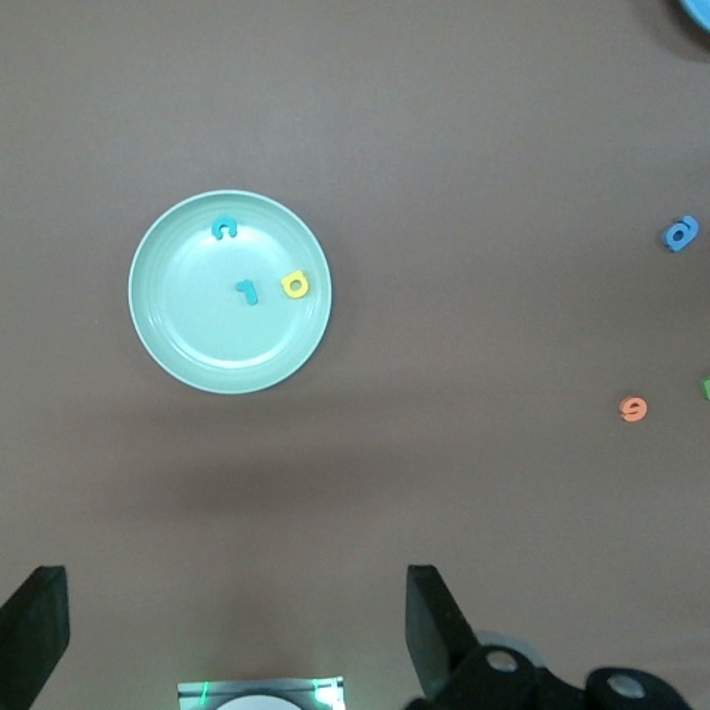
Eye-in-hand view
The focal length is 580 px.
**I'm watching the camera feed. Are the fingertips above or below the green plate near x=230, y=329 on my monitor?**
below

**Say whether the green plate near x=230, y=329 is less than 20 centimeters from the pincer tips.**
nope

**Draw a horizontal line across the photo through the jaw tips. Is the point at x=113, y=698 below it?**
yep

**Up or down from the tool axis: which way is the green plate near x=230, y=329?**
up

